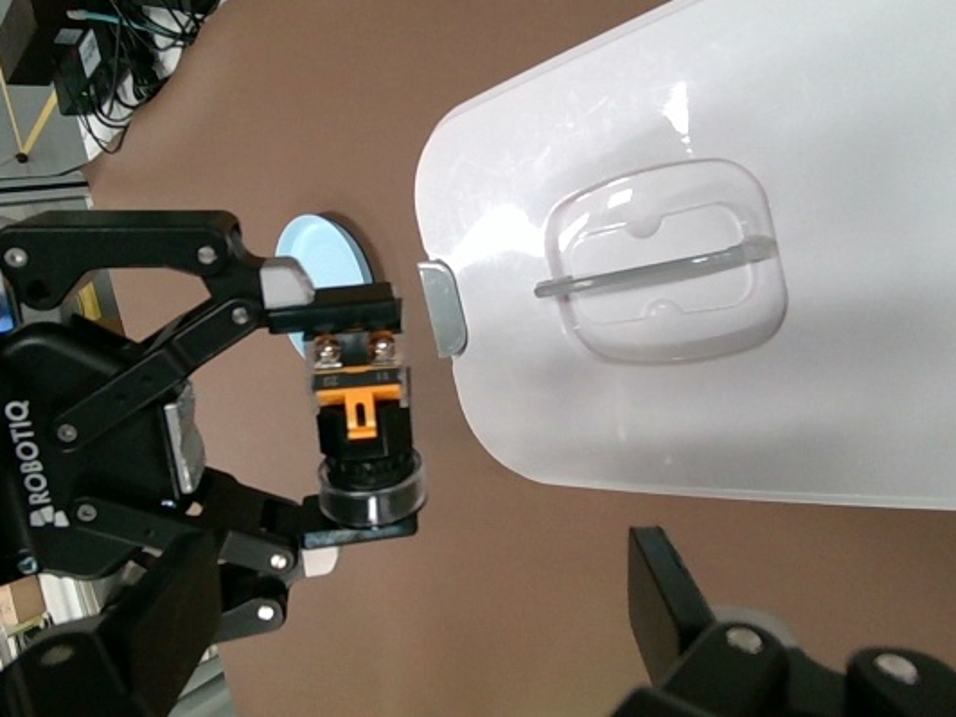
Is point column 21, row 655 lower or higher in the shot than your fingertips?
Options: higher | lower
lower
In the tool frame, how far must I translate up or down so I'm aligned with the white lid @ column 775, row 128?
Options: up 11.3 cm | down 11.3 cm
up 11.3 cm
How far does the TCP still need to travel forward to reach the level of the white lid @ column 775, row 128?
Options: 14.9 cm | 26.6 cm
14.9 cm
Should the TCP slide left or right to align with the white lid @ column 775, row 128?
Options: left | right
right
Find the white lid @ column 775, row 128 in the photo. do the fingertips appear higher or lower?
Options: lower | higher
lower
